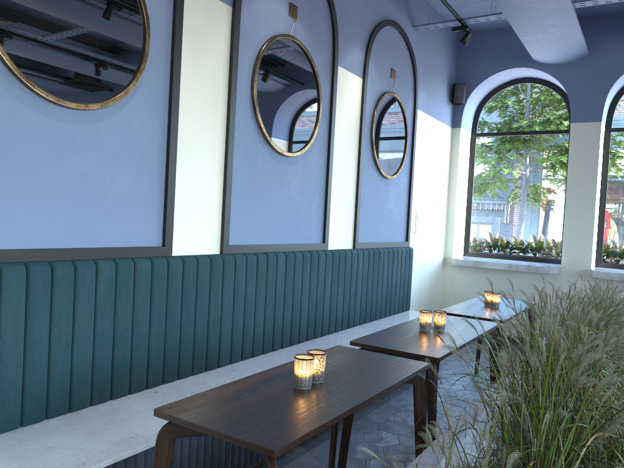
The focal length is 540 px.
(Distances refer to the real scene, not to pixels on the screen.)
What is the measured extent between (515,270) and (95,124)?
517 cm

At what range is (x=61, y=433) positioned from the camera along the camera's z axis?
7.40 feet

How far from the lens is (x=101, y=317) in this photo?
259 cm

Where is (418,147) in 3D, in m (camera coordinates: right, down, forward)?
(1.21, -0.98, 6.10)

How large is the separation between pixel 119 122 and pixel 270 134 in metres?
1.25

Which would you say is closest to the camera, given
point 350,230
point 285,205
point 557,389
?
point 557,389

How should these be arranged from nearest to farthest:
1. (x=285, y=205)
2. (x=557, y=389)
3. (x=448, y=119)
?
(x=557, y=389) → (x=285, y=205) → (x=448, y=119)

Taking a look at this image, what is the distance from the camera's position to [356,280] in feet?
15.9

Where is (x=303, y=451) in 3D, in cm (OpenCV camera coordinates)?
(-5, 131, 325)

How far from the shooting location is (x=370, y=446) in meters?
3.37

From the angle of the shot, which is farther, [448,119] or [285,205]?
[448,119]

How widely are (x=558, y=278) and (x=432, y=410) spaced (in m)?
4.39

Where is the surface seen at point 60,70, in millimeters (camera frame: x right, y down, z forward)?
(-1119, -725, 2405)

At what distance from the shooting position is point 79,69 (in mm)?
2482

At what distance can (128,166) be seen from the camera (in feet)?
9.07

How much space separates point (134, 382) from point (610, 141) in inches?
243

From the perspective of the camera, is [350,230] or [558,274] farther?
[558,274]

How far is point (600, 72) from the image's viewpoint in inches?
242

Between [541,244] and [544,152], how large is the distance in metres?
1.18

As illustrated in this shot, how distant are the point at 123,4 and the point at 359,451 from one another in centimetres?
281

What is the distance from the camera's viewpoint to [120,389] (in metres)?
2.71

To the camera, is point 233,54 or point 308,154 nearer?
point 233,54

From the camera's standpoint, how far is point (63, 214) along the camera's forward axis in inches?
97.2
